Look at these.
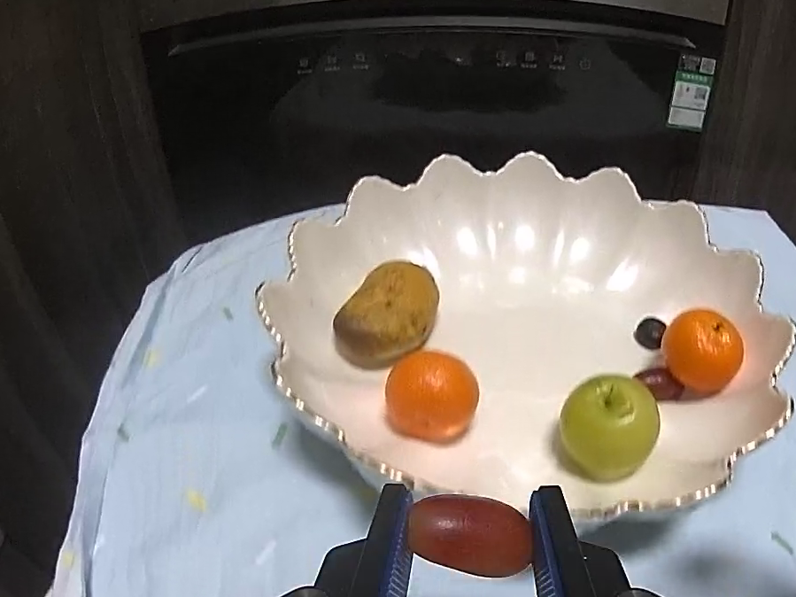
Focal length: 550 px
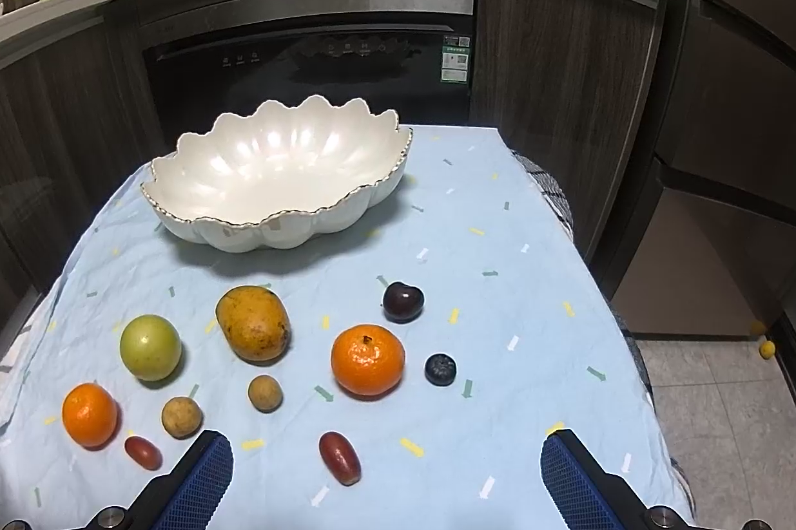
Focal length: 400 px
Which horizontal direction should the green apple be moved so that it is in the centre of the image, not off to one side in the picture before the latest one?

Left.

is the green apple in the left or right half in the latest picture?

Left.

